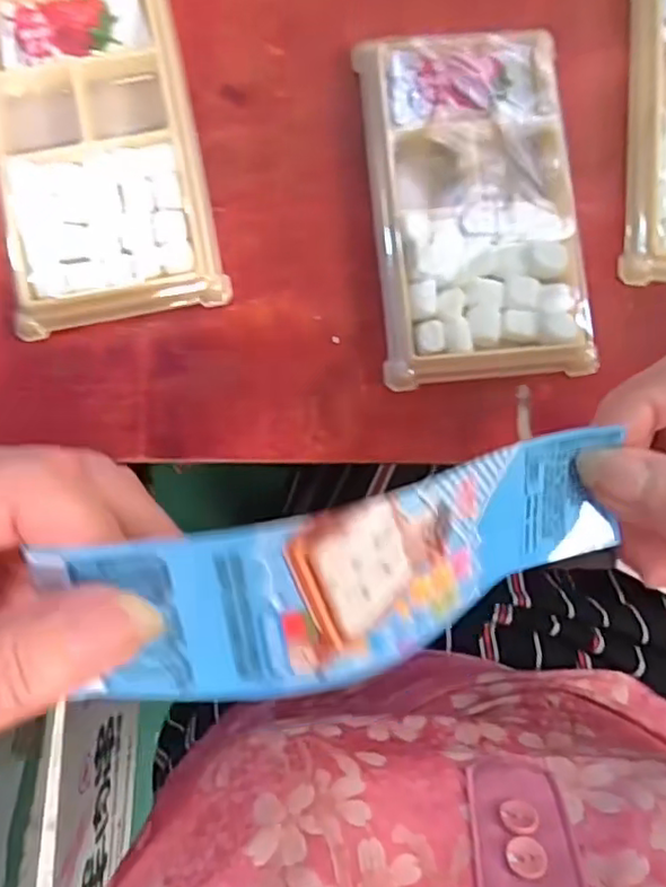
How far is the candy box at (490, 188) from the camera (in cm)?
26.2
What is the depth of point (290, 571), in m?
0.145
